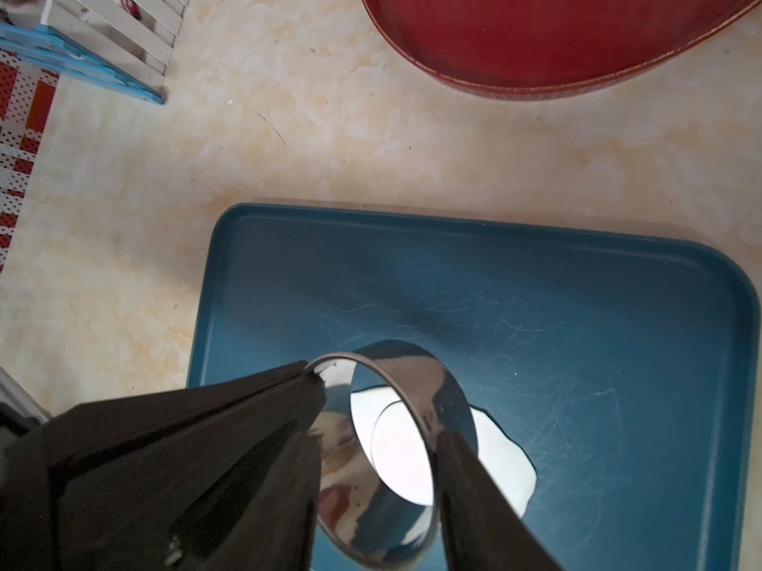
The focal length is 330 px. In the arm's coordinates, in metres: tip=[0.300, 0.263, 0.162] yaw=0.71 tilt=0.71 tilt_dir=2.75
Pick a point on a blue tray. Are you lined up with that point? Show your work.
Blue tray: pixel (592, 335)
Going straight down, the gripper lands at: (451, 382)
Error right in the picture: about 0.086 m
Error up in the picture: about 0.031 m
Picture right, in the arm's axes = (cos(yaw), sin(yaw)) = (cos(0.71), sin(0.71)) = (0.758, 0.652)
Picture up, in the arm's axes = (-sin(yaw), cos(yaw)) = (-0.652, 0.758)
Move = error right * picture right + error up * picture up = 0.086 * (0.758, 0.652) + 0.031 * (-0.652, 0.758) = (0.045, 0.080) m
Target = tip + move = (0.300, 0.263) + (0.045, 0.080) = (0.345, 0.343) m
Length of the move = sqrt(0.045^2 + 0.080^2) = 0.092 m
Lined up (within 0.02 m)? 0.092 >= 0.02, so no
